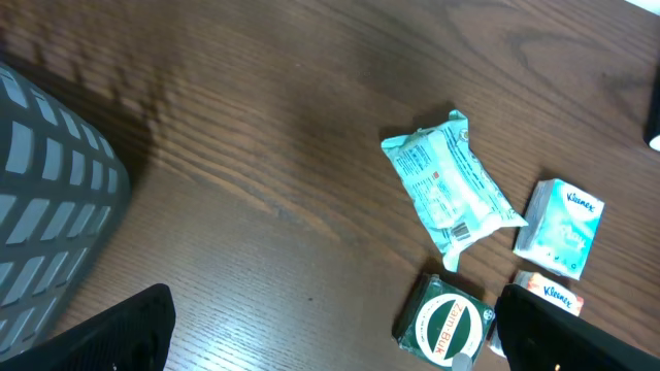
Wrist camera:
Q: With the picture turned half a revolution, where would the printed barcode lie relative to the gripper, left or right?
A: Left.
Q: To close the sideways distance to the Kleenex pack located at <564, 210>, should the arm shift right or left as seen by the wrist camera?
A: Right.
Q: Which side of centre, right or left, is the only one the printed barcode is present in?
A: Right.
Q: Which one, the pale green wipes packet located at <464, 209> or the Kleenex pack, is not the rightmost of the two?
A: The pale green wipes packet.
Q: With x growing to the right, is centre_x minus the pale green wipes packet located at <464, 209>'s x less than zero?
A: Yes.
